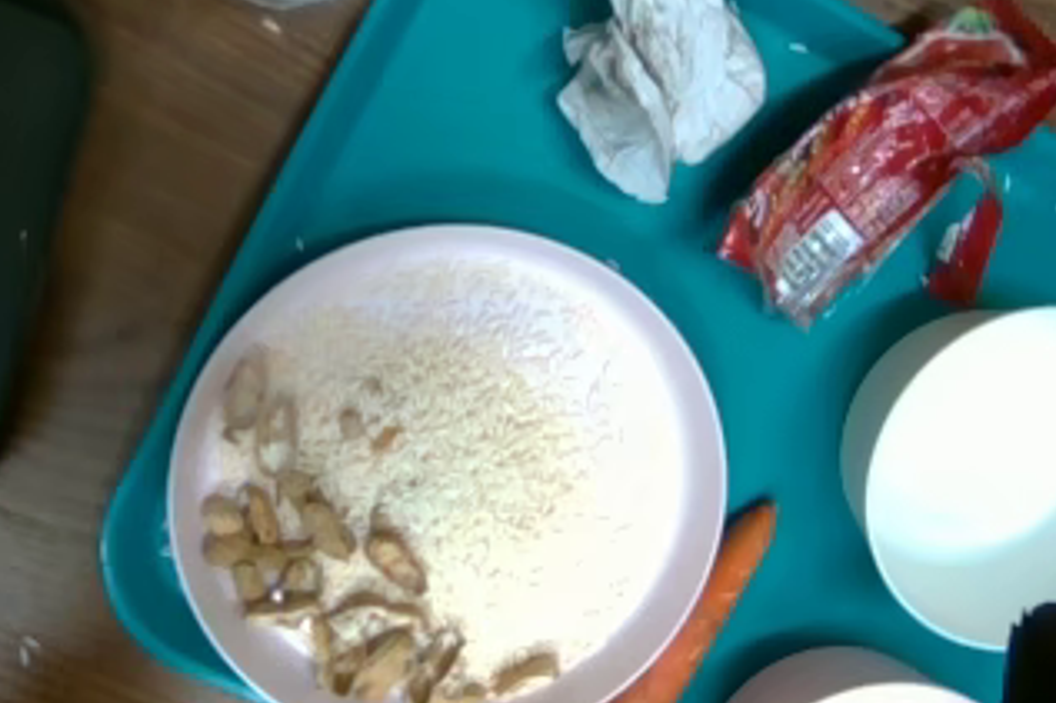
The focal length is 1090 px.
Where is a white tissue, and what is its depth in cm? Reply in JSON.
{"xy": [664, 94], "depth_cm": 32.8}
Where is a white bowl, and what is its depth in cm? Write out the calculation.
Position in the image: (634, 341)
Opposite edges: (171, 491), (724, 491)
Apparent span = 724 − 171 = 553 px
Real span ≈ 18.6 cm
Distance from the camera = focal length × real span / apparent span = 1090 × 18.6 / 553 = 36.7 cm
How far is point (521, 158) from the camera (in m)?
0.362
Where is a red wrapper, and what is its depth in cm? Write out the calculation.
Position in the image: (961, 94)
Opposite edges: (797, 320), (1041, 32)
Apparent span = √((1041 − 797)² + (320 − 32)²) = 377 px
Real span ≈ 12.0 cm
Distance from the camera = focal length × real span / apparent span = 1090 × 12.0 / 377 = 34.7 cm
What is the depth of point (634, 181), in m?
0.343
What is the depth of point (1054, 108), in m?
0.350
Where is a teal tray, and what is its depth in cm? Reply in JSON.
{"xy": [434, 144], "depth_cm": 35.8}
